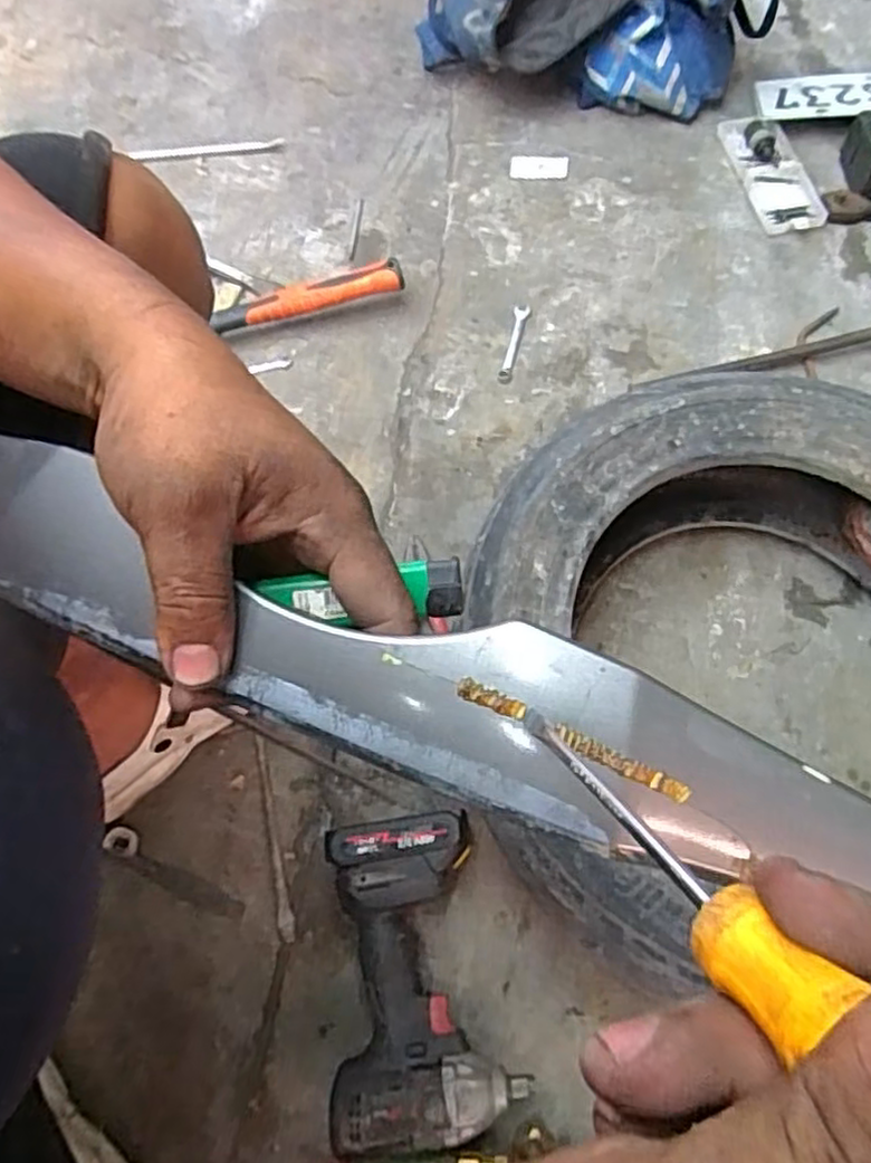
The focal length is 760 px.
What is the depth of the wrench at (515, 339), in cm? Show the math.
Edge pixels: (524, 306), (500, 381)
Actual span across the line of sight ≈ 10.0 cm
Span in pixels = √((524 - 500)² + (381 - 306)²) = 79 px
Distance from the camera = focal length × actual span / span in pixels = 760 × 10.0 / 79 = 96.2 cm
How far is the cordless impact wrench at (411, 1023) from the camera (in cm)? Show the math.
Edge pixels: (409, 815), (436, 1152)
Actual span across the line of sight ≈ 26.7 cm
Span in pixels = √((436 - 409)² + (1152 - 815)²) = 338 px
Distance from the camera = focal length × actual span / span in pixels = 760 × 26.7 / 338 = 60.0 cm
